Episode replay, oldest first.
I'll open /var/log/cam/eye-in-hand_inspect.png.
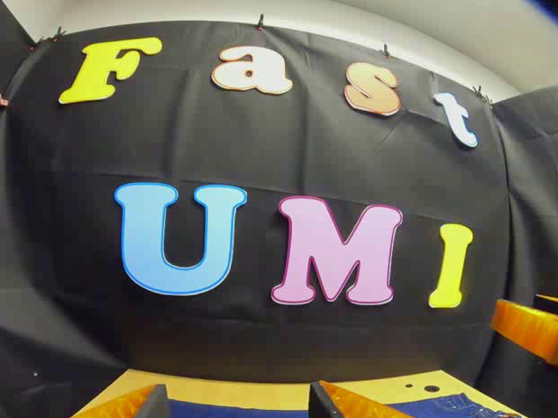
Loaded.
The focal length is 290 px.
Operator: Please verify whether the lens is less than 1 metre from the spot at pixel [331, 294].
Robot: yep
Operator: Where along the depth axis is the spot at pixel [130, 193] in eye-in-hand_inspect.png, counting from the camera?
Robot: 0.678 metres
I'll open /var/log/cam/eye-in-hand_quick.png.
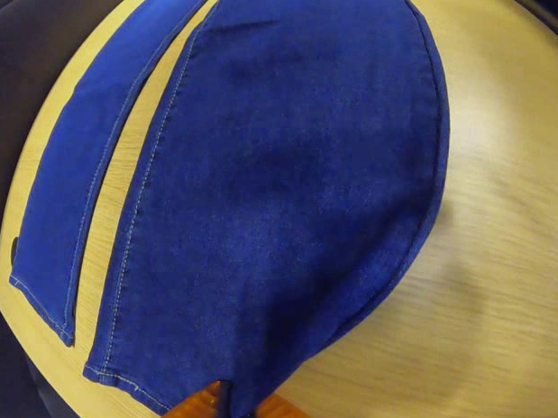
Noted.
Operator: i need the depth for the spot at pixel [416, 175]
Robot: 0.113 metres
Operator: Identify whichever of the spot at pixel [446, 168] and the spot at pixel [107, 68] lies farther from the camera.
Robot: the spot at pixel [107, 68]
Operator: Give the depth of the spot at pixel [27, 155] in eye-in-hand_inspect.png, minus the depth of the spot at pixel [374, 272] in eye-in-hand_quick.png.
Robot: 0.540 metres
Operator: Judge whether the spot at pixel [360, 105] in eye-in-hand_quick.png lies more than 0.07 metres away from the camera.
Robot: yep
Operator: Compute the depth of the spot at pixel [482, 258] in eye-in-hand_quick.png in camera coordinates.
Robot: 0.098 metres
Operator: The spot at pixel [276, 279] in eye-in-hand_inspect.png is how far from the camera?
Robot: 0.718 metres
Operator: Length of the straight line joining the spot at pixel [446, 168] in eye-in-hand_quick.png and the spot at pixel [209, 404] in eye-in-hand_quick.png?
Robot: 0.153 metres
